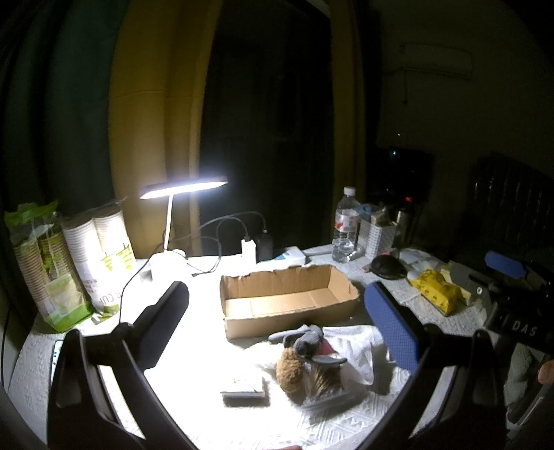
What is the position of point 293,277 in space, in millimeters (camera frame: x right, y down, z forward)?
(39, 121, 461)

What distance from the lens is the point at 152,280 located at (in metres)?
0.463

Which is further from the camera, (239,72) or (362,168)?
(362,168)

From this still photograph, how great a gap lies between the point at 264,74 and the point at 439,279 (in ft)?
3.304

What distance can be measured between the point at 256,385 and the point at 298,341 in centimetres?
9.2

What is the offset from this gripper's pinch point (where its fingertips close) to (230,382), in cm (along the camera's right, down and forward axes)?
(-6.4, 19.3, 10.4)

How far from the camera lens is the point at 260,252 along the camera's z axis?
549 mm

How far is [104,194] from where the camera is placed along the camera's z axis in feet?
1.523

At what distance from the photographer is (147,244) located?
55.4 centimetres

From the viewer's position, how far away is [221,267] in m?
0.560

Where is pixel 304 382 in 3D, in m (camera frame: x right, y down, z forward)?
(0.041, 0.223, 0.234)

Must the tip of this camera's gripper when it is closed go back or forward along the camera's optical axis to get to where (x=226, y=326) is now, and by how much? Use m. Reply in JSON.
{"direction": "forward", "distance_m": 0.186}

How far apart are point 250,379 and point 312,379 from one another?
89 millimetres

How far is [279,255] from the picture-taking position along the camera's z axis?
0.597 m

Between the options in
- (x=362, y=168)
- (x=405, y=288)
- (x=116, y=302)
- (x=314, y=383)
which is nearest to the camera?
(x=314, y=383)

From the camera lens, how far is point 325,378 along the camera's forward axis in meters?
0.236

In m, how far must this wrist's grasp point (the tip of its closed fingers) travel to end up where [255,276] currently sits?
0.319

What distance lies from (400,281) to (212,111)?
2.751 feet

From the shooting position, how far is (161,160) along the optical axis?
0.516 m

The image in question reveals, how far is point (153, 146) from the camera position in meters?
0.479

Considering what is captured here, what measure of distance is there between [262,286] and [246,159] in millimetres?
532

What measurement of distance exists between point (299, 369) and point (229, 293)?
243 mm

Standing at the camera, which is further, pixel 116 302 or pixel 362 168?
pixel 362 168

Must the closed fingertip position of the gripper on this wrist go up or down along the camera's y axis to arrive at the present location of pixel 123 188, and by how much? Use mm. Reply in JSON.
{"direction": "up", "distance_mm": 130}

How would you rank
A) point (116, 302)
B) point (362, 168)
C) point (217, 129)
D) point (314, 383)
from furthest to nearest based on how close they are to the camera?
point (362, 168) > point (217, 129) > point (116, 302) > point (314, 383)

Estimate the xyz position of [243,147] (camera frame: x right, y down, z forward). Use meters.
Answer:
(-0.124, -0.294, 0.783)
